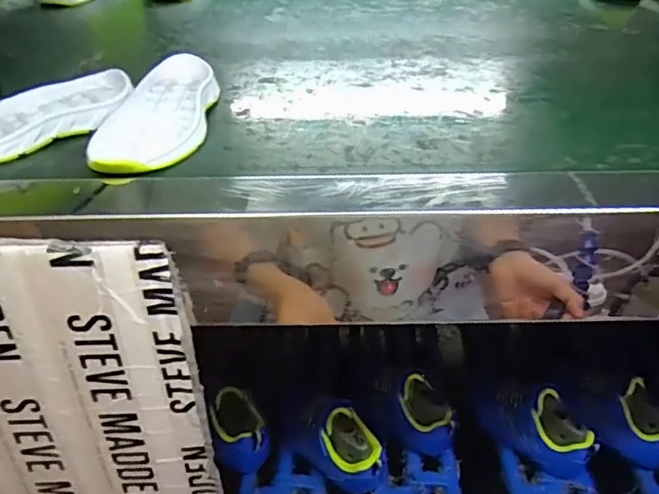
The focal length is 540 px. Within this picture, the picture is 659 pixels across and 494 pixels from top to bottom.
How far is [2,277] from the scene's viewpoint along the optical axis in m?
0.319

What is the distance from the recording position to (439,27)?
0.595 meters

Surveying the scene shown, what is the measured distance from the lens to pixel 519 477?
0.564 m

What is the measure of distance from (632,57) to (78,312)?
0.531 m

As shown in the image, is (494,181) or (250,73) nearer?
(494,181)

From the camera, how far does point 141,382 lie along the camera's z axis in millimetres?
354

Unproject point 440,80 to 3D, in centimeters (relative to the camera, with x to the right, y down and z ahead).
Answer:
(9.8, -14.6, 47.1)

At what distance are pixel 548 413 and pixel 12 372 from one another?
479 millimetres

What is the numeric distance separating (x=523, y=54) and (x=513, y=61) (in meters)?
0.027

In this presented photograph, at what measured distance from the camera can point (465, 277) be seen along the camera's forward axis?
0.756 m

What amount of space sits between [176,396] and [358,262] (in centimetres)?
38.6

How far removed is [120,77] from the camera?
43.5 centimetres

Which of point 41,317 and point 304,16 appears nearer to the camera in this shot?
point 41,317

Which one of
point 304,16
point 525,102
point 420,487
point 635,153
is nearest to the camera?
point 635,153

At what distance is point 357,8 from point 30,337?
530 millimetres

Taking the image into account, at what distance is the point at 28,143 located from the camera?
0.386 metres

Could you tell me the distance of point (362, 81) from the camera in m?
0.478

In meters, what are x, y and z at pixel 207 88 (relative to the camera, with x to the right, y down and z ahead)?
(-0.097, -0.127, 0.443)

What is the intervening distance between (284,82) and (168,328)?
252 mm

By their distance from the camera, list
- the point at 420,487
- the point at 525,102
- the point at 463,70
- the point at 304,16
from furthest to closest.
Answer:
the point at 304,16 → the point at 420,487 → the point at 463,70 → the point at 525,102

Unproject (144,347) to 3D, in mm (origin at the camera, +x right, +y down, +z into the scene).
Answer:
(-114, 62, 340)

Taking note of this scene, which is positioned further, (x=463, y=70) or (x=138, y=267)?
(x=463, y=70)

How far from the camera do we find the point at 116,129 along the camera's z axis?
39.1 centimetres
